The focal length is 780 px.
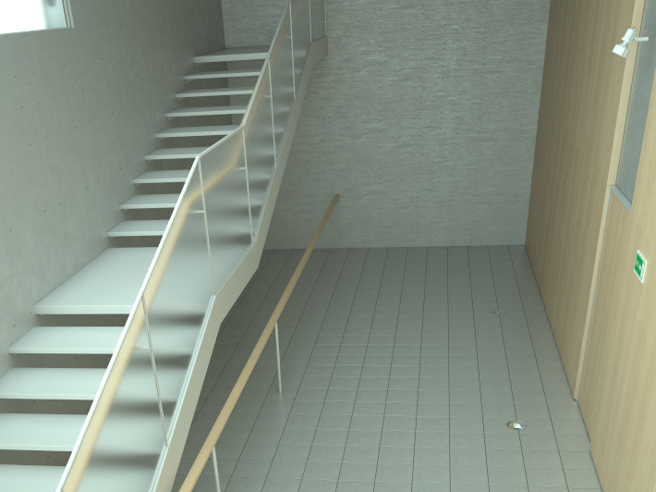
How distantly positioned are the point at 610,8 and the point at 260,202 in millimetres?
3531

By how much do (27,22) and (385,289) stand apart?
6.17m

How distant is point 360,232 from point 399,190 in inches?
35.5

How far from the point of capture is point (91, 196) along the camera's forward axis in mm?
8002

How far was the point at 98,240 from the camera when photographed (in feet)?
26.4

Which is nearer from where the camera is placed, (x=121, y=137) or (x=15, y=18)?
(x=15, y=18)

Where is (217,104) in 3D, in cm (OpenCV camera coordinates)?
(-165, -198, 1293)

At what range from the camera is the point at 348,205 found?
13.9 m

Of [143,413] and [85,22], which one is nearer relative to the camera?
[143,413]

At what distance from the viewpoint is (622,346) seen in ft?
20.6

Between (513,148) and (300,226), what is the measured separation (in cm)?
352

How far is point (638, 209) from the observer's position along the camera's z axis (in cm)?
627

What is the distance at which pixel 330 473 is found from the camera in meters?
6.78

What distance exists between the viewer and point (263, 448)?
729 cm

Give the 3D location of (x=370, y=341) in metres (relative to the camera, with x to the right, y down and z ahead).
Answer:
(0.53, 1.12, 9.85)

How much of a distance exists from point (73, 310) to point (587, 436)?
472 centimetres

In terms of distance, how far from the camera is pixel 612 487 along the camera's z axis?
604 cm

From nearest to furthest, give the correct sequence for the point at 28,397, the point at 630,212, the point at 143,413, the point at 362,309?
the point at 143,413, the point at 28,397, the point at 630,212, the point at 362,309

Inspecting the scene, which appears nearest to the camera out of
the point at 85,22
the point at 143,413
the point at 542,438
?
the point at 143,413

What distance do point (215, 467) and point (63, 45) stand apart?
13.3 ft

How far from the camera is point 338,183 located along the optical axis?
45.4 ft

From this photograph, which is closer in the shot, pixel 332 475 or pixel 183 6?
pixel 332 475

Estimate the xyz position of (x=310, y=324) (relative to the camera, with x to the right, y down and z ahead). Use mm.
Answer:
(-217, 976, 10547)
